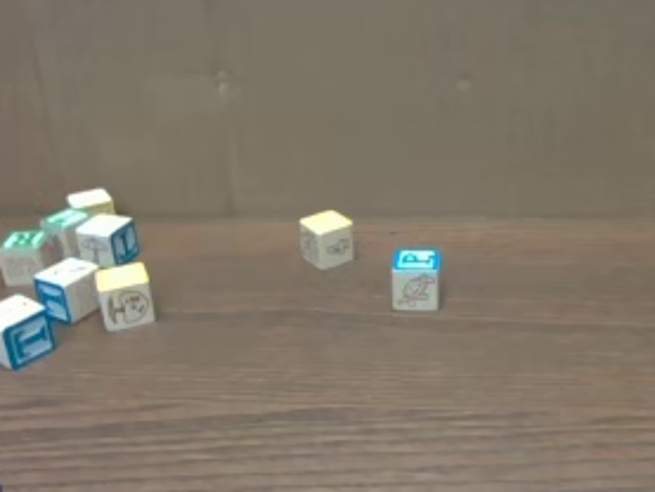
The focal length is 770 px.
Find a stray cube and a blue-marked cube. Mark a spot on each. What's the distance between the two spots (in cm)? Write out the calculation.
Stray cube: at (17, 339), depth ≈ 44.4 cm
Blue-marked cube: at (107, 235), depth ≈ 54.5 cm
Difference in the image plane ≈ 6.1 cm
Depth difference = 54.5 − 44.4 = 10.1 cm
Straight-line distance = √(difference in the image plane² + depth difference²) = √(6.1² + 10.1²) = 11.8 cm
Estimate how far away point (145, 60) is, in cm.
60.9
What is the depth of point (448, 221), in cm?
62.8
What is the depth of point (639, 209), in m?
0.636
